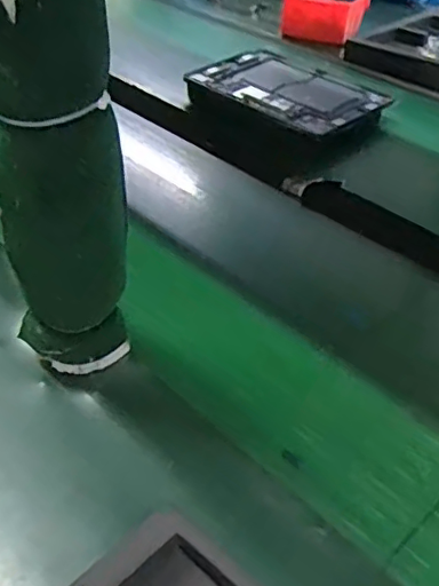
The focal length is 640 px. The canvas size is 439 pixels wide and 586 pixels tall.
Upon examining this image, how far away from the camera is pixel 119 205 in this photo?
0.432m

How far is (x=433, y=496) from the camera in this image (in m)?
0.443

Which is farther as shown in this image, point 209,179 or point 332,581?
point 209,179

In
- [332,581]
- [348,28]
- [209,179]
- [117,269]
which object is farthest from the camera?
[348,28]

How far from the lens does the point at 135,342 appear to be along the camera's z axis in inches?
19.76

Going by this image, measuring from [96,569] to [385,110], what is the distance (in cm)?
65.8

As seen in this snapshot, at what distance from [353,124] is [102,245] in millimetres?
444

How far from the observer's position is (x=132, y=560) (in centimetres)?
36.6

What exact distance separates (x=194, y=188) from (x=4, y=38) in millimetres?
407

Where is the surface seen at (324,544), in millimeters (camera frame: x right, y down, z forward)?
(67, 160, 411)

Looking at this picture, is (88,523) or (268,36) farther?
(268,36)

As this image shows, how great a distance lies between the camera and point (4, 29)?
314 mm

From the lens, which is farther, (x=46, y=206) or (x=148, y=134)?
(x=148, y=134)

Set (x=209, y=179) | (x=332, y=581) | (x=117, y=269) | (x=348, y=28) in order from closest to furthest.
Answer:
(x=332, y=581)
(x=117, y=269)
(x=209, y=179)
(x=348, y=28)

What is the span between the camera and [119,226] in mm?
442

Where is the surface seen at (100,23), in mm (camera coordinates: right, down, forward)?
(-64, -145, 343)

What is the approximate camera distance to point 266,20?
42.28 inches

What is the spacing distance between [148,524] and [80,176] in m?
0.216

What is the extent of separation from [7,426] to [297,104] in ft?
1.797

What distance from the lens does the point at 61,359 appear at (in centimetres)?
48.9

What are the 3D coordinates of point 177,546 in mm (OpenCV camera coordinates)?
(-24, 147, 371)

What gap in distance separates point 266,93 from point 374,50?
186 millimetres

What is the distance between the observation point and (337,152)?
31.39 inches
